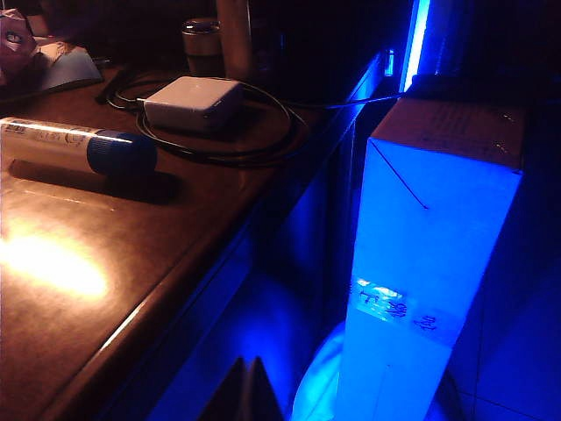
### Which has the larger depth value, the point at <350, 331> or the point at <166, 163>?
the point at <350, 331>

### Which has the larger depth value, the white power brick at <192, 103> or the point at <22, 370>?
the white power brick at <192, 103>

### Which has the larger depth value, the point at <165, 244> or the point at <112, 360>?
the point at <165, 244>

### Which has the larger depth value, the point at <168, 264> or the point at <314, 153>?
the point at <314, 153>

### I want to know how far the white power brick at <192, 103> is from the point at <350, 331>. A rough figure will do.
0.32 meters

